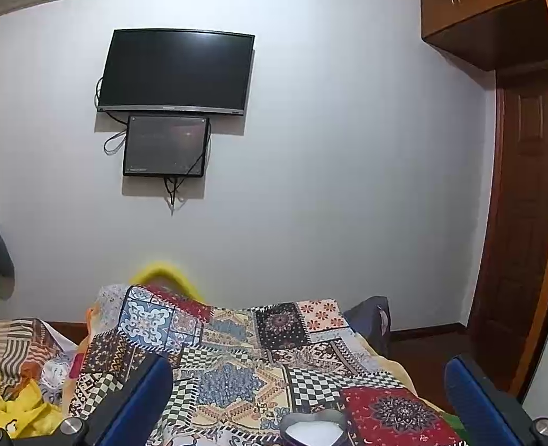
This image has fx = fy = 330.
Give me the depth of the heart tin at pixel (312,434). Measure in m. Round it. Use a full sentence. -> The heart tin at pixel (312,434) is at a depth of 0.4 m.
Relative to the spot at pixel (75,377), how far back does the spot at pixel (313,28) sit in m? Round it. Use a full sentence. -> The distance from the camera to the spot at pixel (313,28) exceeds that to the spot at pixel (75,377) by 1.0 m.
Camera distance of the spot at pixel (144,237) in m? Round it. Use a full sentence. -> From the lens, the spot at pixel (144,237) is about 1.5 m away.
